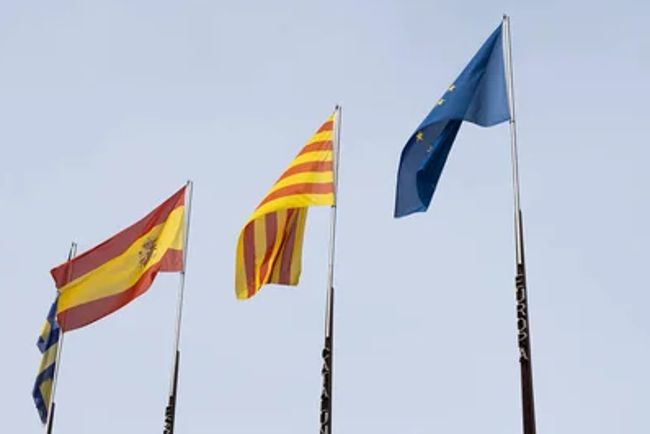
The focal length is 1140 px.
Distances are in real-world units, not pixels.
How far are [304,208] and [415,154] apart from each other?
13.0ft

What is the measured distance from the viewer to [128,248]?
3267 cm

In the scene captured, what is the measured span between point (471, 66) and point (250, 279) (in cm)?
754

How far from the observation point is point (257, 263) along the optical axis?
2851cm

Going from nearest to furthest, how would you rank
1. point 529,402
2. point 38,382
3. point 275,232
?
point 529,402
point 275,232
point 38,382

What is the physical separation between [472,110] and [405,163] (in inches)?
77.5

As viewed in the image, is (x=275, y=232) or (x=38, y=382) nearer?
(x=275, y=232)

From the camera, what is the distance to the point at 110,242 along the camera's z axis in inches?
1284

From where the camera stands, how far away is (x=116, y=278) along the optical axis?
32.3m

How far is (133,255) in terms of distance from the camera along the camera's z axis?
32.6 meters

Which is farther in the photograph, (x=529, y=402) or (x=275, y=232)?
(x=275, y=232)

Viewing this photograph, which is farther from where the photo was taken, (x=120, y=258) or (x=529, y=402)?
(x=120, y=258)

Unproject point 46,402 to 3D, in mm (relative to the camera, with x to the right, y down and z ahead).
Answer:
(-8845, 5891, 36024)

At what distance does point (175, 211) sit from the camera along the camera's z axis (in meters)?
33.2

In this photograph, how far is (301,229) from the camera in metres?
28.8

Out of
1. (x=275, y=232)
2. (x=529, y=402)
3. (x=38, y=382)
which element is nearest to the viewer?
(x=529, y=402)

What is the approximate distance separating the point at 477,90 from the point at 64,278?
13645 millimetres

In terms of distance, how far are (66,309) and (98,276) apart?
1333mm

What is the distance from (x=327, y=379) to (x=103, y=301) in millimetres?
9206

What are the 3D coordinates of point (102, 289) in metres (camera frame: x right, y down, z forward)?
(-6.34, 2.07, 32.28)

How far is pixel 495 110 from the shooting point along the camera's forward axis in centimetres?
2590

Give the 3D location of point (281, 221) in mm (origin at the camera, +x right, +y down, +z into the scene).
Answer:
(-1089, 103, 28715)

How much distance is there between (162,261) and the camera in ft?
106
